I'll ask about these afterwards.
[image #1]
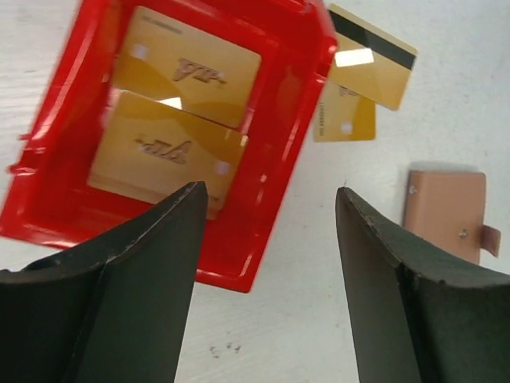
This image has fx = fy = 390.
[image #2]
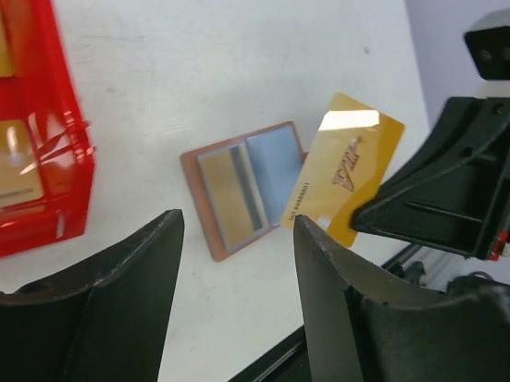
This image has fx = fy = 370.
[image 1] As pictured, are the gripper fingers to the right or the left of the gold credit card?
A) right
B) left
A
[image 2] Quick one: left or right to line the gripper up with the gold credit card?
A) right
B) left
A
